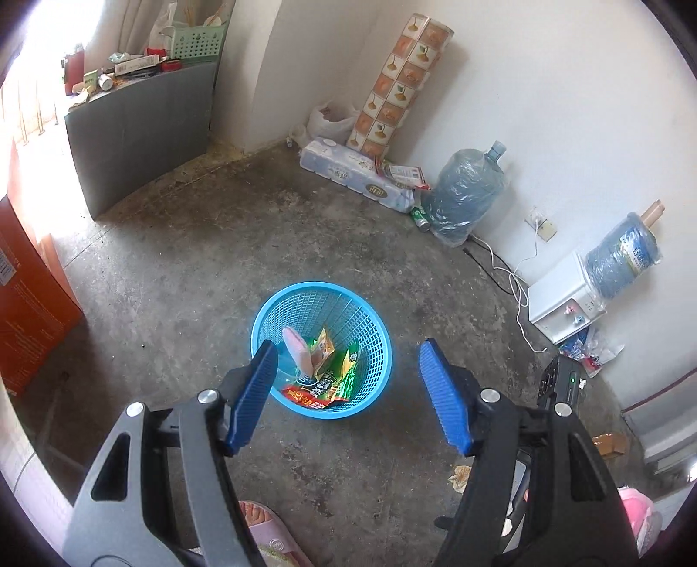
Please report the distance between the lens and the spot at (x=235, y=115). Answer: 86.7 cm
Please report the distance between the lens and the spot at (x=352, y=108). Answer: 116.1 cm
Please report the distance between the lens and the spot at (x=460, y=321). Answer: 90.7 cm
Please report the distance between the lens and the spot at (x=501, y=76). Answer: 76.0 cm
Please report the distance between the lens and the spot at (x=396, y=116). Answer: 97.0 cm
Please report the distance between the lens and the spot at (x=516, y=225). Answer: 112.6 cm
Can you tell how far the spot at (x=405, y=52) is from the camera? Answer: 74.1 cm
